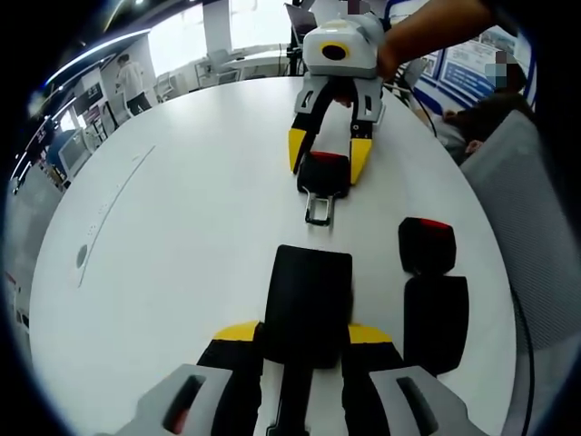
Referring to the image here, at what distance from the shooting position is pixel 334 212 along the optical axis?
173 mm

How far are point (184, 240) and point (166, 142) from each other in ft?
0.84

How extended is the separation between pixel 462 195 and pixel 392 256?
0.557ft

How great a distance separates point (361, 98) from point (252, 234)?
17.8 cm

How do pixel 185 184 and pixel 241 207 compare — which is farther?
pixel 185 184

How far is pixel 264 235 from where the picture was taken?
6.31 inches

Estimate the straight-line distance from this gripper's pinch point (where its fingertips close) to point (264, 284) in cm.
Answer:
4.1

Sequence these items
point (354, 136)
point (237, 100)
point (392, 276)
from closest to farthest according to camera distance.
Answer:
1. point (392, 276)
2. point (354, 136)
3. point (237, 100)

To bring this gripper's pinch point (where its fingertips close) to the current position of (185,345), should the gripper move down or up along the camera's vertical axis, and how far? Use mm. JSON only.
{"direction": "down", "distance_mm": 28}

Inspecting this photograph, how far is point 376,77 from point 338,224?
171mm

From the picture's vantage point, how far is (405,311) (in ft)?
0.40

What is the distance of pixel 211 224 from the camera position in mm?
167

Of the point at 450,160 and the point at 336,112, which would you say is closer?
the point at 450,160

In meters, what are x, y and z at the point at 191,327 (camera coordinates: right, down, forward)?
(-0.083, 0.073, 0.117)

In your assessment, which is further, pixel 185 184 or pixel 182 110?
pixel 182 110

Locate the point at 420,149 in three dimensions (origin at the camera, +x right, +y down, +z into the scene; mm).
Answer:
(196, -133, 243)

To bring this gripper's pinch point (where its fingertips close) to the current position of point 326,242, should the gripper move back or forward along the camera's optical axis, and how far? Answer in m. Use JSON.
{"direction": "forward", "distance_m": 0.041}

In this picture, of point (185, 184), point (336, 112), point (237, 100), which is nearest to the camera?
point (185, 184)

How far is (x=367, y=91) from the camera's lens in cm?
15.6

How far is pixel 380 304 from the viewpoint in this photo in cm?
12.7

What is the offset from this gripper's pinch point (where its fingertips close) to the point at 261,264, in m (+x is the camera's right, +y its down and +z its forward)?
(-0.032, -0.033, 0.031)

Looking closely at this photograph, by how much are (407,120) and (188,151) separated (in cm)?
41.8

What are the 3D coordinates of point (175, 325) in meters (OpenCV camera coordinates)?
(-0.098, 0.074, 0.117)

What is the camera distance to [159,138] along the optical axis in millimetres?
288

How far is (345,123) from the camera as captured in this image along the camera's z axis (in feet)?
0.90

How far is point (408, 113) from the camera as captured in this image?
13.23 inches

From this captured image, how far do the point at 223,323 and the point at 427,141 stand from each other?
0.40 metres
